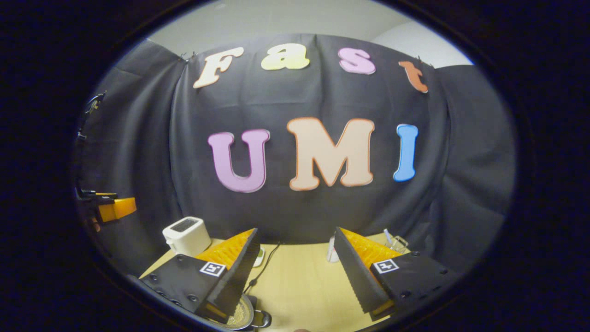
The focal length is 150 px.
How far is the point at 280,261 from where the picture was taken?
19.99 inches

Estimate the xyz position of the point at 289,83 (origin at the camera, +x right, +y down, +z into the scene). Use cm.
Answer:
(-2.6, -40.8, 52.3)

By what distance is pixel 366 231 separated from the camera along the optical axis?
0.662 m

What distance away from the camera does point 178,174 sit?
0.565 meters

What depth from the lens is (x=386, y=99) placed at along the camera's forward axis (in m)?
0.535

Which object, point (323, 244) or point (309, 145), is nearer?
point (309, 145)

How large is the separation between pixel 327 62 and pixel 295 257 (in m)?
1.007

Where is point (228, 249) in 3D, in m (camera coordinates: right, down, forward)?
(-0.050, 0.067, 0.087)

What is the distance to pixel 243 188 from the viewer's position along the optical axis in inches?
23.80

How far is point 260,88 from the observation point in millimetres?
521

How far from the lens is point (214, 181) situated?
59.7cm

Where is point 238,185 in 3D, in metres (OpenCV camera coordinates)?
(-0.246, 0.077, 0.602)

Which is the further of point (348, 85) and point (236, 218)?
point (236, 218)

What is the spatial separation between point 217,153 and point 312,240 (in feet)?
2.116

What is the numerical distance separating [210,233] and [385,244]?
3.012 feet

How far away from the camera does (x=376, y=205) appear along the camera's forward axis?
2.067 ft

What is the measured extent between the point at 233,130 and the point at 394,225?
984 millimetres

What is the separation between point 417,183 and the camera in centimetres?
60.4

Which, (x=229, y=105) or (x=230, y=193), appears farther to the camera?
(x=230, y=193)

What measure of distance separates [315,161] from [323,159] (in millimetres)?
31

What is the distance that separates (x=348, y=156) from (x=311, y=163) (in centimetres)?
16.0
